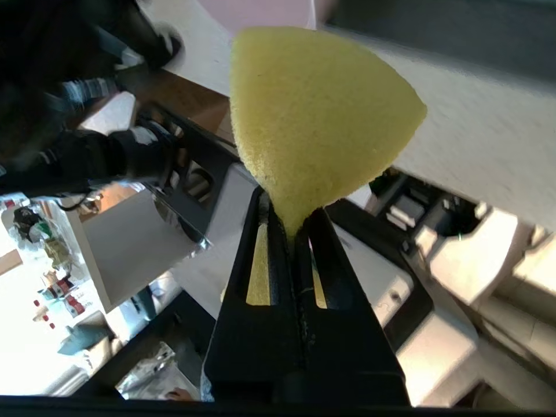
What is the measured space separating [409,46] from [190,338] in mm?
294

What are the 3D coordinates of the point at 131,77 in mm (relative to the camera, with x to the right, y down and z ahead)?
(-94, -84, 232)

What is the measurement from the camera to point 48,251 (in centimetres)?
155.1

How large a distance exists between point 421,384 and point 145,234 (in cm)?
156.6

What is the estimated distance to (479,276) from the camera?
1.08 m

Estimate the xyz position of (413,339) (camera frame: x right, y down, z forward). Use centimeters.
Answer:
(15.7, 15.3, 44.8)

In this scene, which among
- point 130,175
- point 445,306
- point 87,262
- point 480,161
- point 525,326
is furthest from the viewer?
point 87,262

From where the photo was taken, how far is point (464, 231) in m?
1.06

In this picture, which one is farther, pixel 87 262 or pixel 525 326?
pixel 87 262

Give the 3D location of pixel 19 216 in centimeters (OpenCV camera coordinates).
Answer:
(-117.7, 3.5, 159.9)

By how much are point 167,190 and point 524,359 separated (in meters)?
0.52

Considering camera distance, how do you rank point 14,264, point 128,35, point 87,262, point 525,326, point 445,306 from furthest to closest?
point 14,264 > point 87,262 > point 525,326 > point 445,306 > point 128,35

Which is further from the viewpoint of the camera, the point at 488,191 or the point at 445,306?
the point at 445,306

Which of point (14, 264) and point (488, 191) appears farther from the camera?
point (14, 264)

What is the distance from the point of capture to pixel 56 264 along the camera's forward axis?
5.206ft

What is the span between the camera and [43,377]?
13.179ft

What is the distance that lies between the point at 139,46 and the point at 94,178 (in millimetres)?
313

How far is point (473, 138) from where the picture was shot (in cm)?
30.8

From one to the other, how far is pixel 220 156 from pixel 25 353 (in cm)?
449.1

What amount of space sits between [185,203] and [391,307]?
349 mm

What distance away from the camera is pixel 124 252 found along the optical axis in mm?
1689

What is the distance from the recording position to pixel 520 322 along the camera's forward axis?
1239 millimetres

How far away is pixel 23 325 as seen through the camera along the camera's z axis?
3.70 meters
